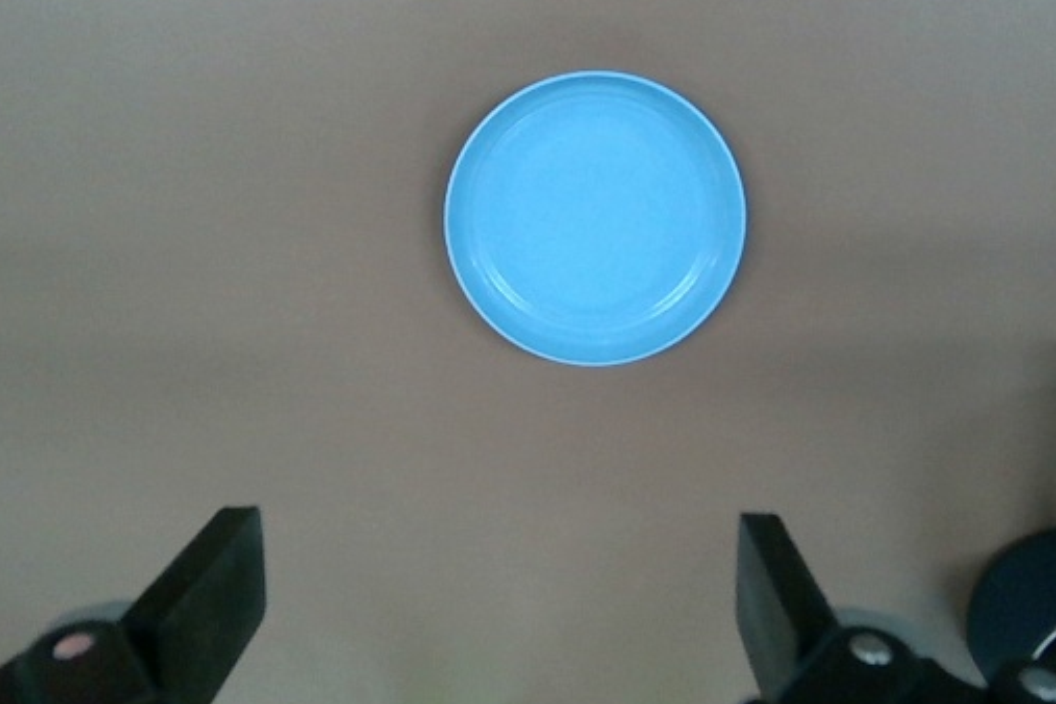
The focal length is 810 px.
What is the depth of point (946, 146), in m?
0.54
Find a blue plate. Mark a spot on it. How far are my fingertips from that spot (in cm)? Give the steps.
Where the fingertips would meet: at (508, 532), depth ≈ 16.4 cm
Blue plate: at (594, 198), depth ≈ 54.5 cm
Ahead = object depth − fingertip depth = 54.5 − 16.4 = 38.1 cm
Right of the fingertips ≈ 3.3 cm
Down from the fingertips ≈ -8.7 cm
Straight-line distance = √(ahead² + right² + down²) = √(38.1² + 3.3² + (-8.7)²) = 39.2 cm
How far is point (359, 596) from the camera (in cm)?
62.1
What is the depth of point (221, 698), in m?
0.64
